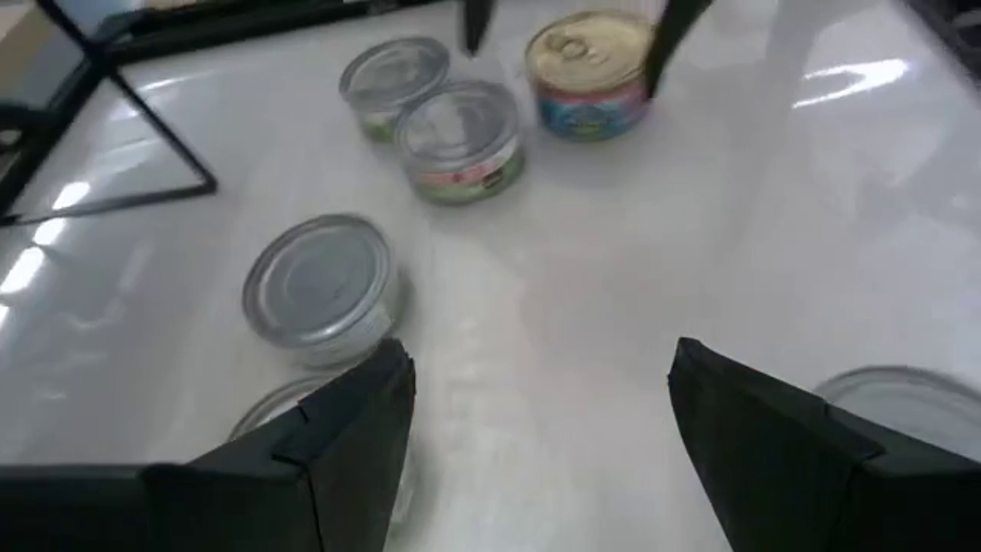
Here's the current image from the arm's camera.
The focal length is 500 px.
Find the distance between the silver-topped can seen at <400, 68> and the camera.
around 36.4 centimetres
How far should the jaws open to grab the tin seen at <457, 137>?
around 7.5 centimetres
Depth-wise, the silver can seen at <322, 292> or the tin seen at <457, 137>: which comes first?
the silver can
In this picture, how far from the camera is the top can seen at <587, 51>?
around 32.1 centimetres
